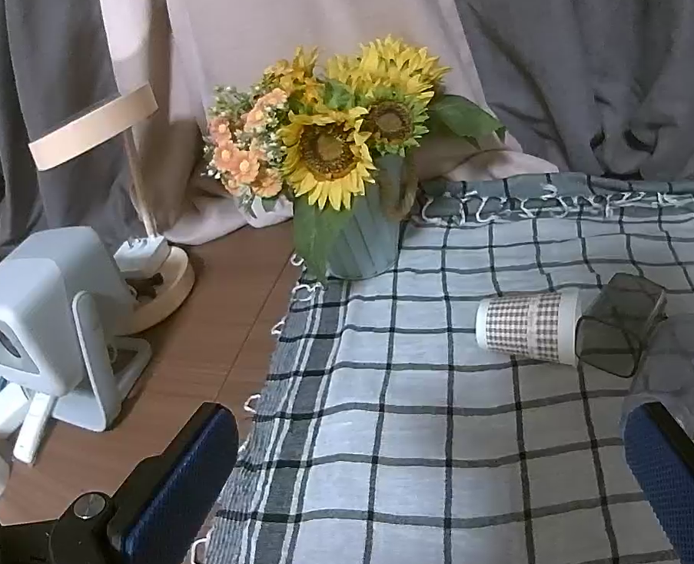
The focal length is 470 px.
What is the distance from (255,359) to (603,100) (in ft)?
1.803

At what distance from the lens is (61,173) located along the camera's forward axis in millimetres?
718

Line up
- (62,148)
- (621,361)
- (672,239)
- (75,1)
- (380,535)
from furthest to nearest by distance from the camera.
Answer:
(75,1) > (672,239) > (62,148) > (621,361) > (380,535)

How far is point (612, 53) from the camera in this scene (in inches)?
18.92

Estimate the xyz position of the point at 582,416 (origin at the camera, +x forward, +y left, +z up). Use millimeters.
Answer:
(357, -197, -118)

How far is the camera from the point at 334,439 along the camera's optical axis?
402 mm

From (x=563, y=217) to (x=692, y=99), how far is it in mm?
247

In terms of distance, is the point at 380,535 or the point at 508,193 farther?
the point at 508,193

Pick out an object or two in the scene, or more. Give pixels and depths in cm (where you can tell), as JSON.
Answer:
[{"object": "wooden table", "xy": [206, 335], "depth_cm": 56.8}, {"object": "clear cup", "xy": [679, 366]}, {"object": "checked paper cup", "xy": [529, 326], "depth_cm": 39.1}, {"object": "dark smoky glass", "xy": [621, 323]}]

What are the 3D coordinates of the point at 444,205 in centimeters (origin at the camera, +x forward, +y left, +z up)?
(64.8, -13.6, 10.8)

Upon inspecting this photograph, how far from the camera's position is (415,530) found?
316mm

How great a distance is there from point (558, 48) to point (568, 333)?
0.362 m

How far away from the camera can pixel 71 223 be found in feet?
2.566

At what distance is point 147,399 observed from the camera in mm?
495

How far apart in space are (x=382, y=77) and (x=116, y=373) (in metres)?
0.458

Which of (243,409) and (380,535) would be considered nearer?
(380,535)

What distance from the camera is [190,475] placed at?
8.7 cm

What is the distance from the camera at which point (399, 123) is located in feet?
1.382
